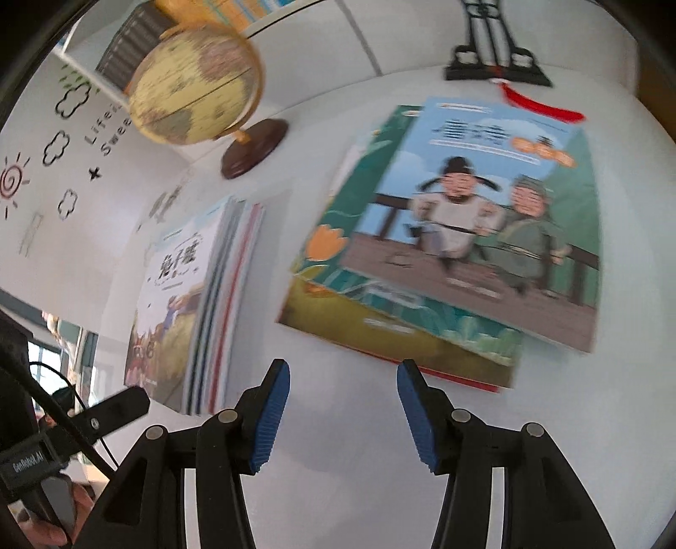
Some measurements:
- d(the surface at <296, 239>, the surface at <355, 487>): 20.6 centimetres
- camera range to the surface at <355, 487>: 13.4 centimetres
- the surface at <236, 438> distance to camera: 6.8 centimetres
